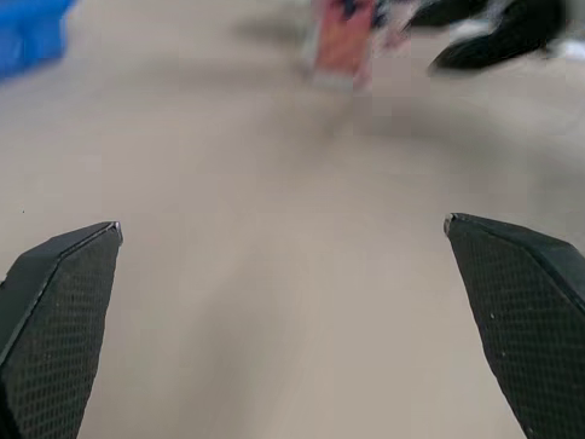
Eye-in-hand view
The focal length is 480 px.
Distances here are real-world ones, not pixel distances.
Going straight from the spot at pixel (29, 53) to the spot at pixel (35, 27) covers 21 mm.
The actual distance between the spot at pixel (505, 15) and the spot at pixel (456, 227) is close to 310 mm.
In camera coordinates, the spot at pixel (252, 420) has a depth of 168 mm.
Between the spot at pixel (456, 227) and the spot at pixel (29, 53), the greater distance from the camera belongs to the spot at pixel (29, 53).
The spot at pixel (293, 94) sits 409 mm from the camera.
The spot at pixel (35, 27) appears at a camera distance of 343 mm.
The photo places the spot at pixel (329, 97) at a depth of 414 mm.
